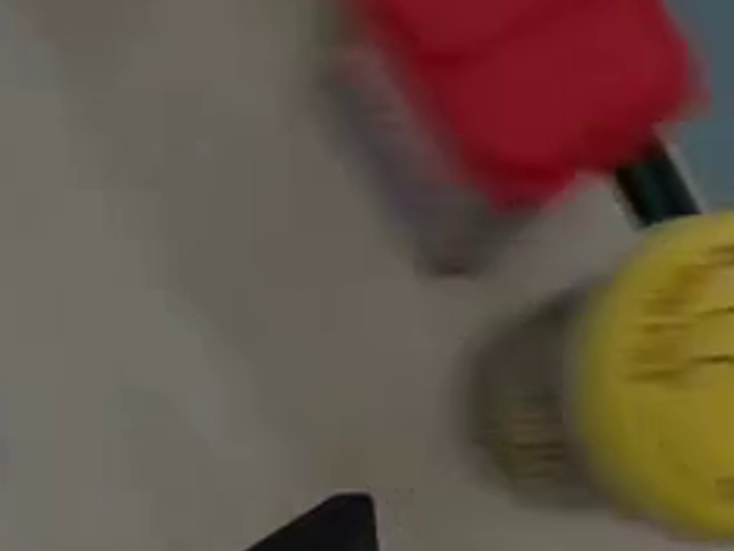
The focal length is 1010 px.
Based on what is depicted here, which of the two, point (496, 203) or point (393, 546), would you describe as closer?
point (496, 203)

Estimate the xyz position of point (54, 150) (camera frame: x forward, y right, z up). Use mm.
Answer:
(246, -69, 28)

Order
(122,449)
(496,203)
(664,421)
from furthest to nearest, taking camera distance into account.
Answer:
(122,449) → (496,203) → (664,421)

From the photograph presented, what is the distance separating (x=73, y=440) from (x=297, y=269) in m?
0.06

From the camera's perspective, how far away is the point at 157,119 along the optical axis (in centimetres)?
24.9

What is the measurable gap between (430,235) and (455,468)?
0.06 m

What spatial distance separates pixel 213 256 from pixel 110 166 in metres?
0.03

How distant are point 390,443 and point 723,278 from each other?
0.12m

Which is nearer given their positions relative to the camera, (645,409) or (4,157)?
(645,409)

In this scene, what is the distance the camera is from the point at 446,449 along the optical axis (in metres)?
0.24

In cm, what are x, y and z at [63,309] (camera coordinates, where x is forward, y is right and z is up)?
(24.0, -6.7, -0.8)

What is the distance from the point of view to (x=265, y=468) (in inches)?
9.38

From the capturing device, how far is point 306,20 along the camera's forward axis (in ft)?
0.84

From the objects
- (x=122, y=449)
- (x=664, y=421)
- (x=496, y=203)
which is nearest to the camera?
(x=664, y=421)

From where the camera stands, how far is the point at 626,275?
0.14 m

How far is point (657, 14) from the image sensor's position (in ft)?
0.55

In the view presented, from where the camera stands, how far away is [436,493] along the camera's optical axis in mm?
241

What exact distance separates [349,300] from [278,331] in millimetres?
18

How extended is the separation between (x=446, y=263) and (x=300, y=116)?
49 mm

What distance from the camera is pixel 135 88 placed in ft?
0.82

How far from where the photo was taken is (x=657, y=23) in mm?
167

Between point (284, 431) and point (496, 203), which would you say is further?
point (284, 431)

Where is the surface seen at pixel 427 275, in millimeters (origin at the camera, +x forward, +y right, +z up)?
(249, 15, 0)
